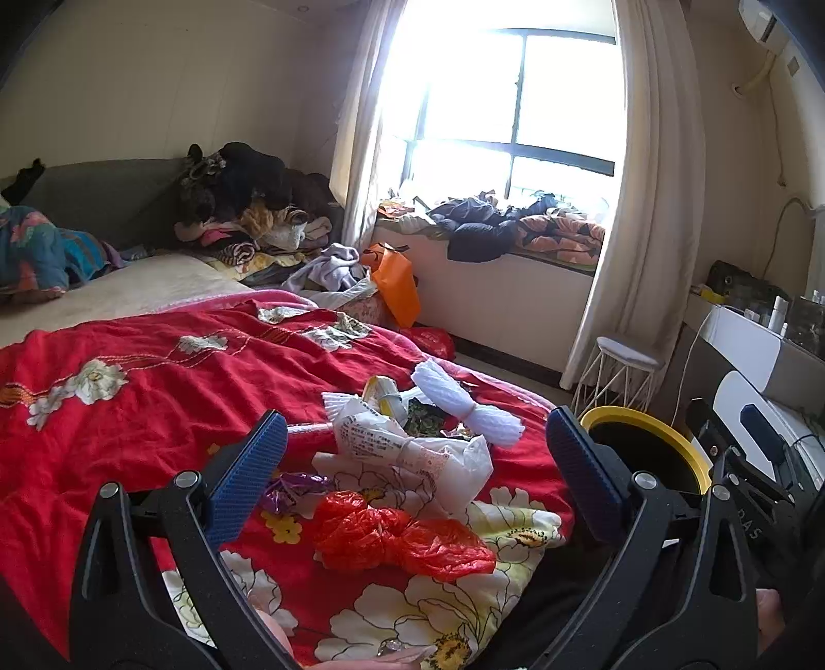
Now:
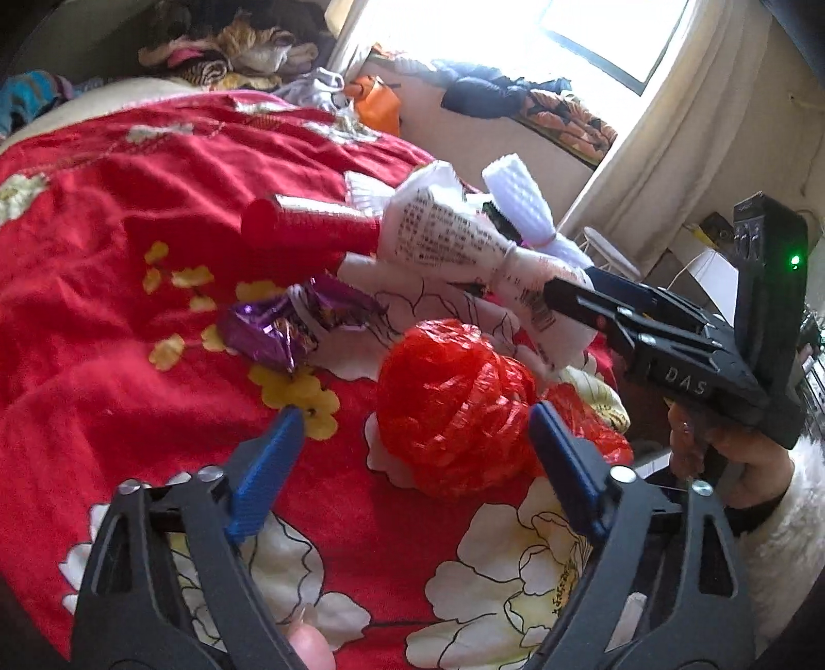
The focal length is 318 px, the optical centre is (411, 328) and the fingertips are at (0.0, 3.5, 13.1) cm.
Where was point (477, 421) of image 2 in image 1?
[342, 536]
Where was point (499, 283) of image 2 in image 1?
[402, 465]
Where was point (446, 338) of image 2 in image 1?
[334, 500]
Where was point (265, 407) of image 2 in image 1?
[266, 528]
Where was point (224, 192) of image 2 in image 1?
[248, 413]
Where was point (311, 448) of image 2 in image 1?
[285, 547]
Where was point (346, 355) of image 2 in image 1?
[310, 507]
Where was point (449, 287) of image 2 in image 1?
[381, 466]
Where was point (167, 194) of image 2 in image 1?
[215, 412]
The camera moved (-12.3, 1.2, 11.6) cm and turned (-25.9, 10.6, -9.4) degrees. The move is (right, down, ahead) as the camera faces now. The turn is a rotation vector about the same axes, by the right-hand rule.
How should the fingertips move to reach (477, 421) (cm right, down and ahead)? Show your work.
Match in image 1: (342, 536)
Lens distortion: too large to triangulate
Depth by eye ≈ 9.8 cm
Right of the camera ≈ 2.1 cm
Down from the camera ≈ 3.0 cm
Offset = (right, down, depth) - fingertips = (2.1, 3.0, 9.8) - (0.0, 3.5, 13.1) = (2.1, -0.5, -3.3) cm
If I closed now, would that point be between the fingertips? maybe
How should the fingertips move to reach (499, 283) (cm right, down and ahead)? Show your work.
Match in image 1: (402, 465)
Lens distortion: small
Corrected for the turn = (402, 465) rotated by (25.9, -10.6, 9.4) degrees = (335, 307)
Parallax in x = 335 - 499 = -164 px
Pixels from centre = 335 - 411 = -76 px
Depth = (focal length * move right - pixels from centre * move ahead) / parallax = (318 * (-12.3) - (-76) * 11.6) / (-164) = (-3911.4 - (-881.6)) / (-164) = -3029.8 / (-164) = 18.5 cm
Right of the camera ≈ 5.3 cm
Down from the camera ≈ -2.7 cm
Offset = (right, down, depth) - fingertips = (5.3, -2.7, 18.5) - (0.0, 3.5, 13.1) = (5.3, -6.2, 5.4) cm
If I closed now, would that point be between the fingertips? no
